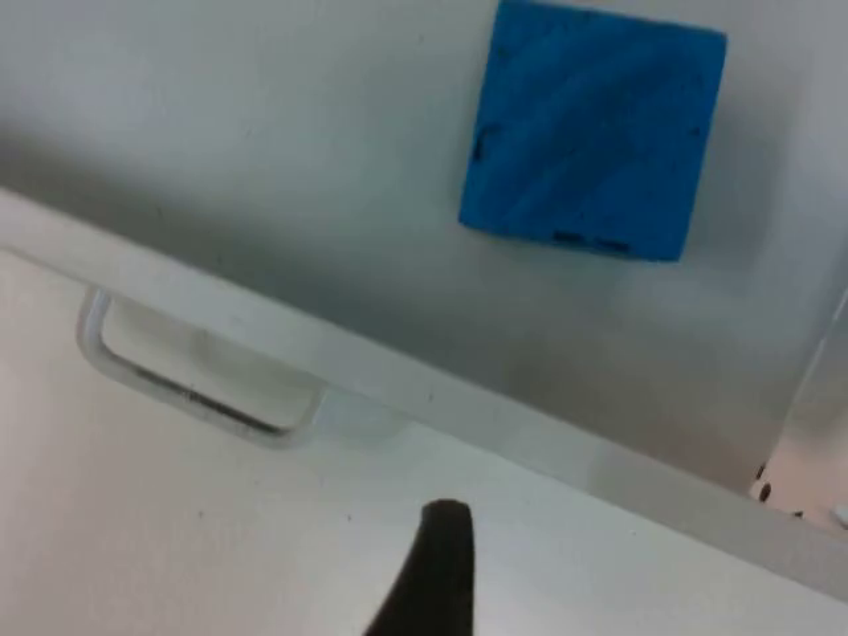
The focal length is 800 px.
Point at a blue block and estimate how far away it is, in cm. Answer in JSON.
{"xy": [595, 133], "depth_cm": 18.3}
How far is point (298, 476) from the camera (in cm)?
24.1
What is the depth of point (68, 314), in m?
0.243
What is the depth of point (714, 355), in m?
0.236
